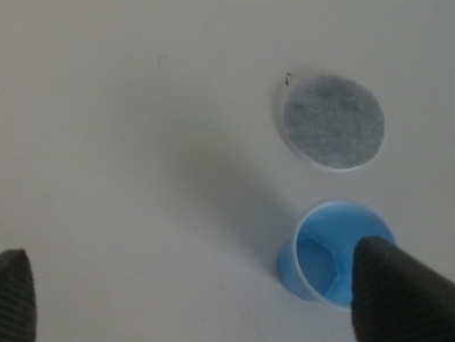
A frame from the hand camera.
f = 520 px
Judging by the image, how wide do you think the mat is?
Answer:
around 8.9 cm
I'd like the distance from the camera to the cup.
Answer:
around 40.3 cm
